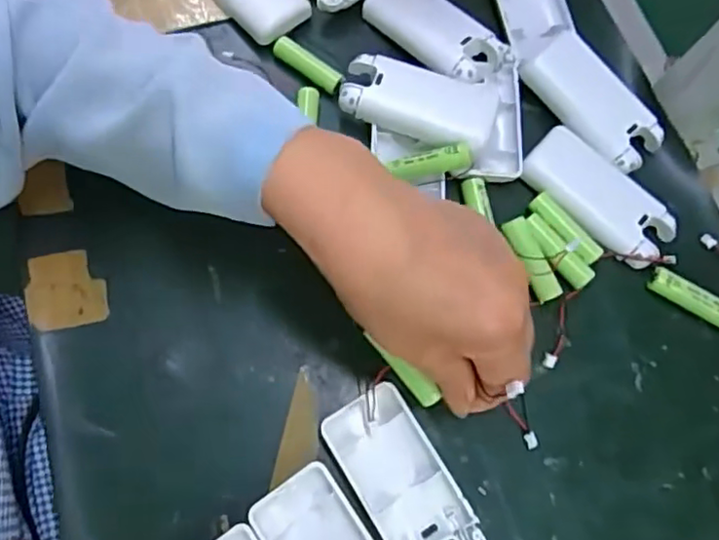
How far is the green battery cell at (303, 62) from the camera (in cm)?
39.5
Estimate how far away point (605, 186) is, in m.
0.363
